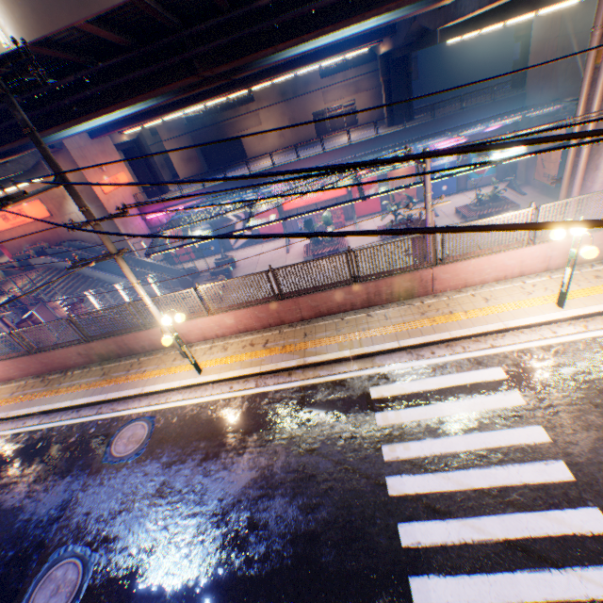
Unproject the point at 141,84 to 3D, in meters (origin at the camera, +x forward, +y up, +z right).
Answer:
(11.42, 8.23, -6.05)

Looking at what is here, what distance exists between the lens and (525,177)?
1094 inches

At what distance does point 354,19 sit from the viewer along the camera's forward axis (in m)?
10.5

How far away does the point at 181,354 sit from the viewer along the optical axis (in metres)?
10.9

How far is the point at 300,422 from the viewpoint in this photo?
24.9ft

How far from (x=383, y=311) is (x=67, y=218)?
104 ft

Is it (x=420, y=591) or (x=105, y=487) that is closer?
(x=420, y=591)

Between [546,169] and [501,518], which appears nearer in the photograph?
[501,518]

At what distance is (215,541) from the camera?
19.5ft

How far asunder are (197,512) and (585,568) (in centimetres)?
675

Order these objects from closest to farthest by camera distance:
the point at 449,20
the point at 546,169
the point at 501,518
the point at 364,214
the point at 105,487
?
the point at 501,518 → the point at 105,487 → the point at 449,20 → the point at 546,169 → the point at 364,214

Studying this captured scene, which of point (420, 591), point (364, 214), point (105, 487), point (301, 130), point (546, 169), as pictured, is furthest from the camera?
point (301, 130)

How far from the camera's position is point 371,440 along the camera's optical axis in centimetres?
673

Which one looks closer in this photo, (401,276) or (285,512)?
(285,512)

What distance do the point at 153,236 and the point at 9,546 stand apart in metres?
9.04

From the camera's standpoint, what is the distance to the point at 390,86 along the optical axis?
33000mm

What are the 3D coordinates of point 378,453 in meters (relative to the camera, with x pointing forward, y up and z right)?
(6.46, -3.26, 1.65)

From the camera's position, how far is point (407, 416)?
694cm

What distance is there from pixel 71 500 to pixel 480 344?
36.8 ft

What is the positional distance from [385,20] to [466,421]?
17.7 m

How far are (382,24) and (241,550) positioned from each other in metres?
20.5

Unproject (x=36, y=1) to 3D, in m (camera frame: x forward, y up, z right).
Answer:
(7.65, 7.61, -6.73)

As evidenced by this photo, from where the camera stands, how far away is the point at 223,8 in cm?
966
